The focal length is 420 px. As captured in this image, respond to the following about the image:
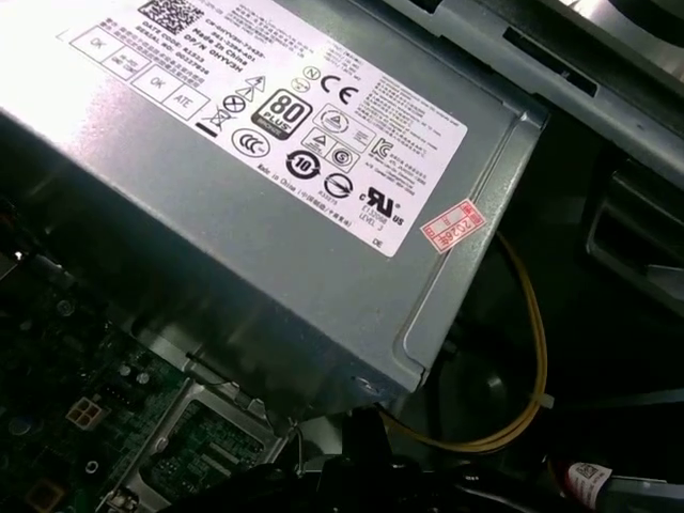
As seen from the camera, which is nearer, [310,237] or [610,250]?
[310,237]

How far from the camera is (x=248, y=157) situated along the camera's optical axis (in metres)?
0.08

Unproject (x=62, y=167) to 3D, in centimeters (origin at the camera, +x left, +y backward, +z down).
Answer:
(5.5, -8.1, -1.8)

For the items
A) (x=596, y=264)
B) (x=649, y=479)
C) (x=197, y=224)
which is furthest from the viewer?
(x=649, y=479)

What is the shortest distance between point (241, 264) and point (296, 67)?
0.05 m

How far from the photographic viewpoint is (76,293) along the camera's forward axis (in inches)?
7.86

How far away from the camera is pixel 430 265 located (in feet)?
0.28

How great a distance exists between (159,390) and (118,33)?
0.15 meters

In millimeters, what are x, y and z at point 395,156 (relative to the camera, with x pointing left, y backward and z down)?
(-12, -94, -24)

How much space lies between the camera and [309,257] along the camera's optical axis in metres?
0.08

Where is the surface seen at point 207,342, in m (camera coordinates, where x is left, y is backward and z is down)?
(0.048, -0.149, 0.028)

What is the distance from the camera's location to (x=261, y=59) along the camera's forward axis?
0.10 metres

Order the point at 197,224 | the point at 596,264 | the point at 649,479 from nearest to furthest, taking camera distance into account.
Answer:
the point at 197,224 → the point at 596,264 → the point at 649,479

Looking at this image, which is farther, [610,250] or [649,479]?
[649,479]

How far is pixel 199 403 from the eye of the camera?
194 mm

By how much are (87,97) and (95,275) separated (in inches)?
4.03

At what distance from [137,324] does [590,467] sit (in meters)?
0.21

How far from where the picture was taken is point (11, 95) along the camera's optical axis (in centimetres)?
7.7

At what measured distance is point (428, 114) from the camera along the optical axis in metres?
0.10

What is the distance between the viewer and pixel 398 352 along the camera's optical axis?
77 millimetres

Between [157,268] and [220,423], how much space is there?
11.5 centimetres

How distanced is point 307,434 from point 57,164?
169mm

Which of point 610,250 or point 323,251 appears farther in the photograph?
point 610,250
